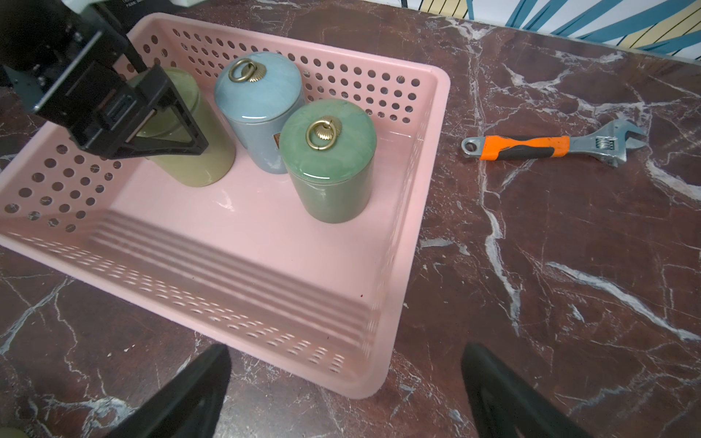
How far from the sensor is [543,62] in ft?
1.11

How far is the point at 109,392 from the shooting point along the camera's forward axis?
0.715 feet

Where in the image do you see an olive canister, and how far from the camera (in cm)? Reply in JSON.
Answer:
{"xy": [212, 155], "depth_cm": 26.3}

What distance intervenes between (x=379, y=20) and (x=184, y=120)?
0.34 meters

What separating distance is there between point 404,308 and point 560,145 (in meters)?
0.24

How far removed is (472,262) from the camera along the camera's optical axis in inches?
9.67

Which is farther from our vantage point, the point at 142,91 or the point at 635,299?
the point at 635,299

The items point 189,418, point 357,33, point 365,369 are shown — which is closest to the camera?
point 189,418

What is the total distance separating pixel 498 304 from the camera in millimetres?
231

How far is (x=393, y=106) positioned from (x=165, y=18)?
0.27 metres

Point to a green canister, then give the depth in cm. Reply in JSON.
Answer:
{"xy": [330, 181], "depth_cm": 18.7}

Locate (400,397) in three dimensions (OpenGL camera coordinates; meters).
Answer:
(0.047, -0.143, -0.208)

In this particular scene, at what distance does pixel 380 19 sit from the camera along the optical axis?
0.39 meters

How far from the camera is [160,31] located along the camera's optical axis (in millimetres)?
285

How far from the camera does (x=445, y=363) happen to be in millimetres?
215

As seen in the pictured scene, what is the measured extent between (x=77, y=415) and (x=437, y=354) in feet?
1.04

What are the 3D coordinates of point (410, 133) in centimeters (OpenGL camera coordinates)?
(7.9, 9.1, -29.5)

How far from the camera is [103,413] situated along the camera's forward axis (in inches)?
8.36

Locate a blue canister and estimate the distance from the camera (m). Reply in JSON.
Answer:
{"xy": [261, 114], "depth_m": 0.212}
